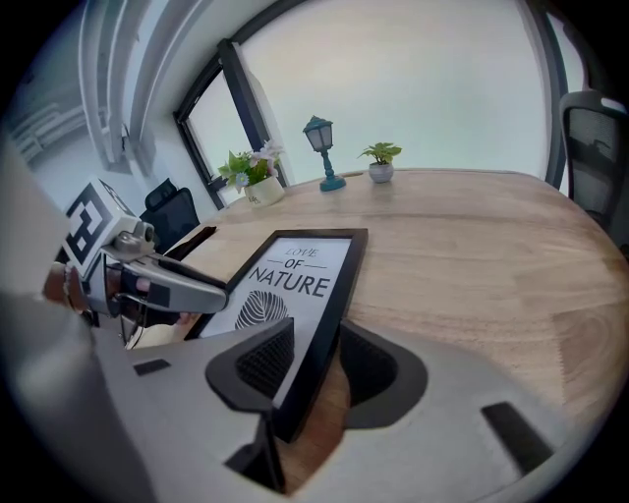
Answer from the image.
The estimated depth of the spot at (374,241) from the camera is 17.4 cm.
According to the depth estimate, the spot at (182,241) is 51.7 cm from the camera.
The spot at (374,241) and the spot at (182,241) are 74.4 cm apart.
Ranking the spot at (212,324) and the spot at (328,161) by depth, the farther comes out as the spot at (328,161).
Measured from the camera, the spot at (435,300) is 9.7 cm away.
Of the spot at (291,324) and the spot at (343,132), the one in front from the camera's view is the spot at (291,324).
